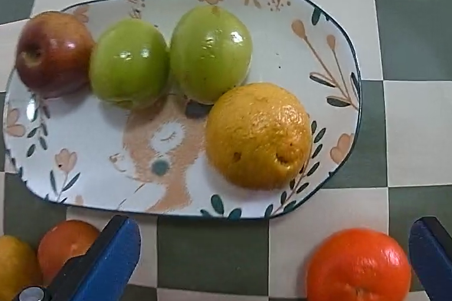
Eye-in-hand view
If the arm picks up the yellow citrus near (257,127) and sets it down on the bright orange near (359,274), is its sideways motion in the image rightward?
Yes.
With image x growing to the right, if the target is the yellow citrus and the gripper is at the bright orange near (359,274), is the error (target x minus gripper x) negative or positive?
Negative.
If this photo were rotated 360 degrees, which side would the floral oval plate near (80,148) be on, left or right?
Left.
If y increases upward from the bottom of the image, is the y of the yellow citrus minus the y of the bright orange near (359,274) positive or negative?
Positive.
